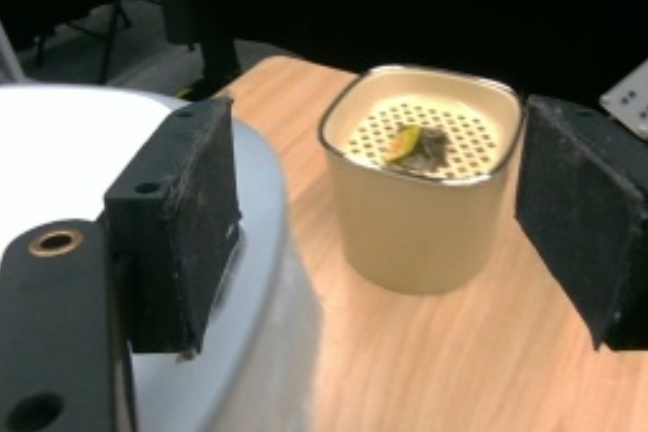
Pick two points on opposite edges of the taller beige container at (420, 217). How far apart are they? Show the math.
True span ≈ 18.4 cm
Opposite edges: (388, 286), (431, 69)
Span in the image = √((431 − 388)² + (286 − 69)²) = 221 px
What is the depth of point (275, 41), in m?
1.719
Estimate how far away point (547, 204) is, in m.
0.101
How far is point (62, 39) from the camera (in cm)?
235.3
